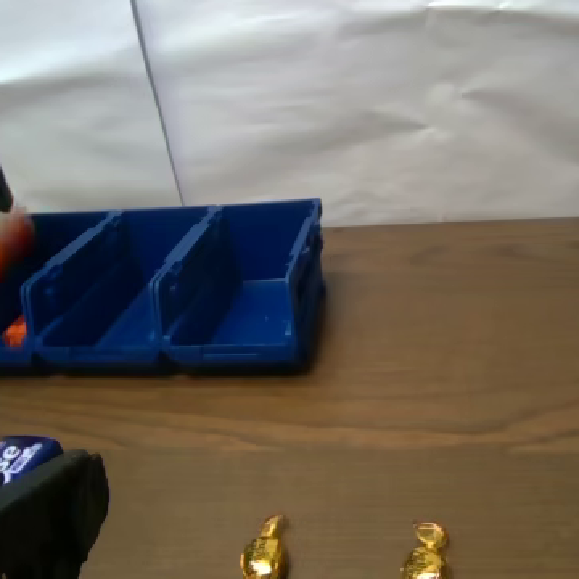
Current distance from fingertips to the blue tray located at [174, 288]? about 317 mm
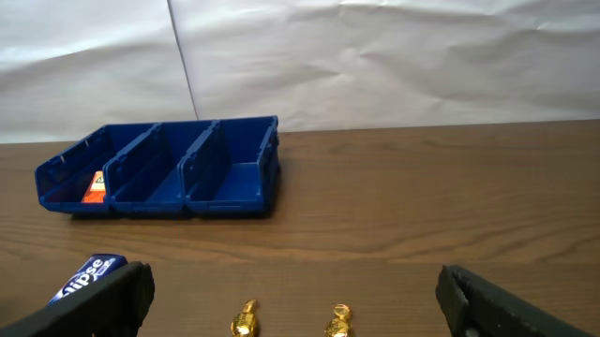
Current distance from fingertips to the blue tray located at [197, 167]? about 327 mm
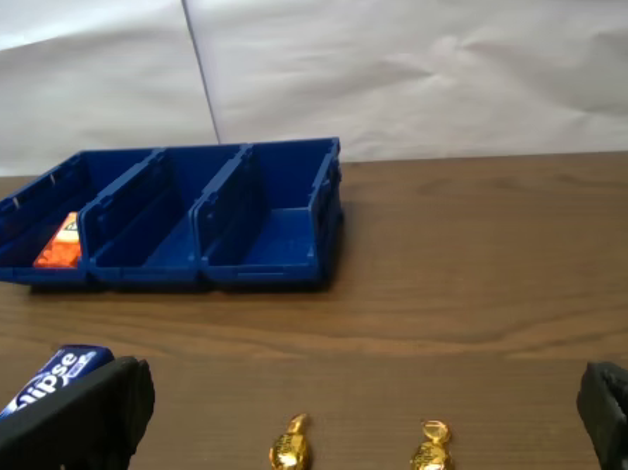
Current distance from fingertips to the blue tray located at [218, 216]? about 326 mm
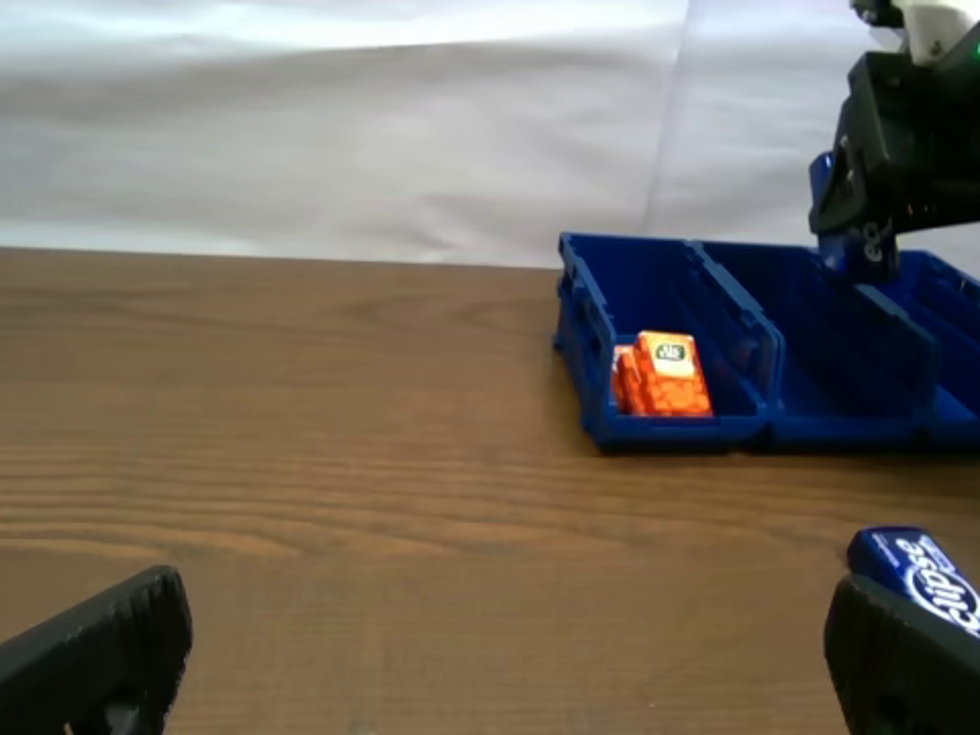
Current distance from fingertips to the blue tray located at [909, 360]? about 392 mm
